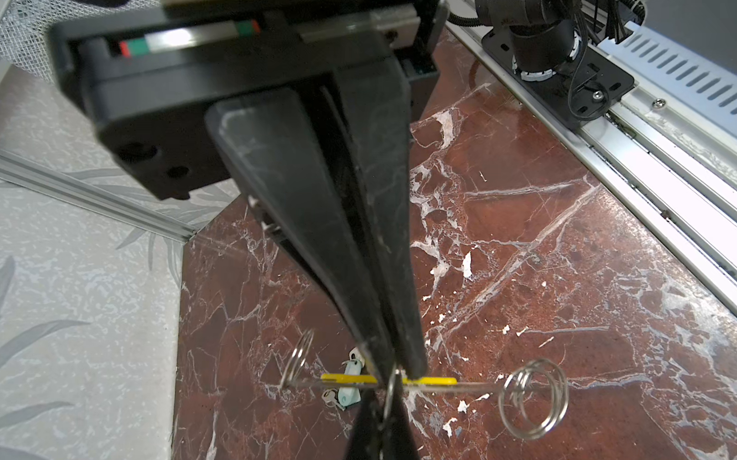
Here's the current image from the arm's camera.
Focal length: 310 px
The photo places the spot at (x=618, y=420) at a depth of 0.23 meters.
The distance between the lens and the spot at (x=185, y=297) is 0.66 meters.
Of the spot at (x=693, y=111) and the spot at (x=360, y=268), the one nearer the lens is the spot at (x=360, y=268).
The spot at (x=178, y=154) sits 0.08 meters from the camera.
